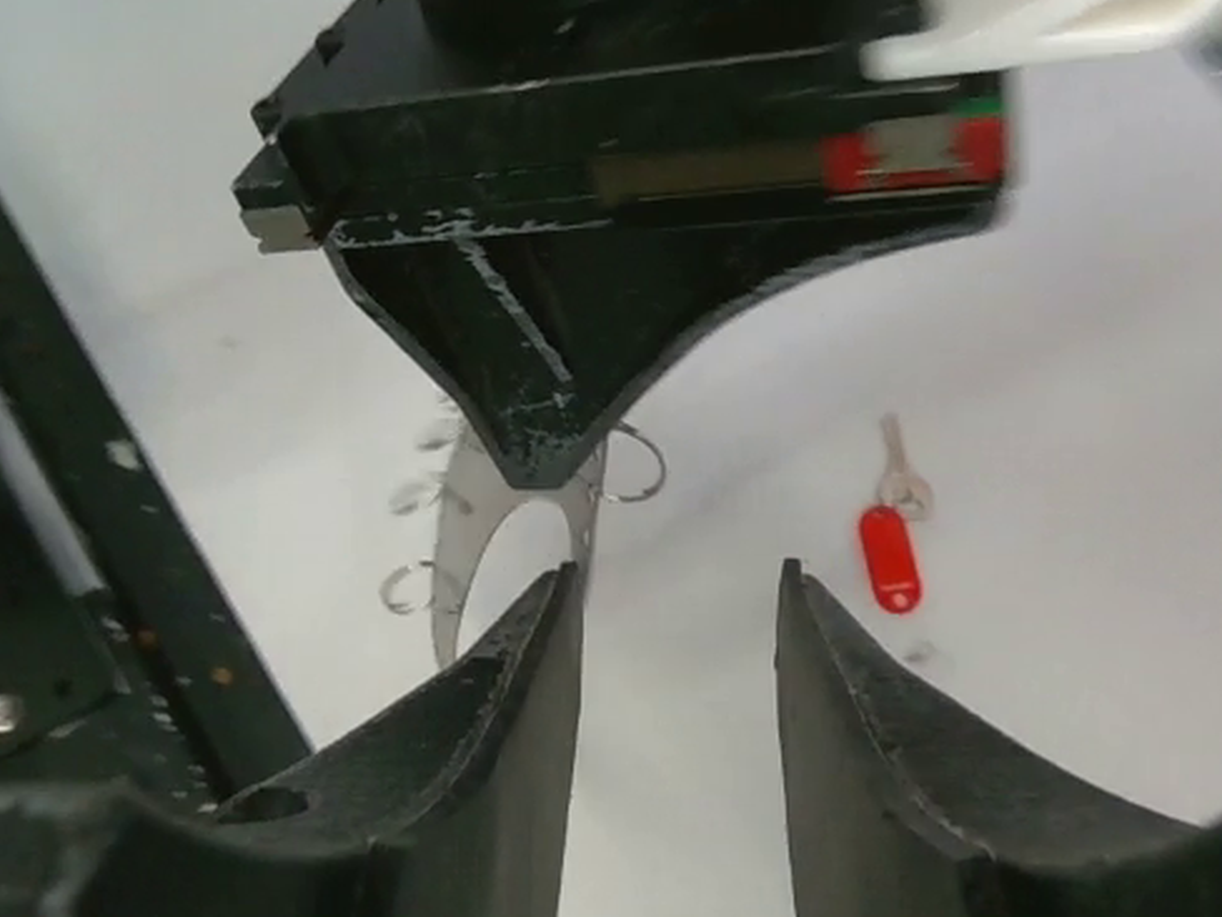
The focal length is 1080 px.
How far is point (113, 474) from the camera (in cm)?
42.9
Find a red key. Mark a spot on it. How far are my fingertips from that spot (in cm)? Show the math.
Where the fingertips would meet: pixel (675, 596), depth: about 14.9 cm
Red key: pixel (880, 529), depth: about 47.1 cm
Ahead = object depth - fingertip depth = 47.1 - 14.9 = 32.2 cm
Right of the fingertips: about 8.6 cm
Down from the fingertips: about 0.7 cm
Straight-line distance = sqrt(ahead^2 + right^2 + down^2) = sqrt(32.2^2 + 8.6^2 + 0.7^2) = 33.3 cm
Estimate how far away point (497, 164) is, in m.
0.133
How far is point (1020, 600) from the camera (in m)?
0.477
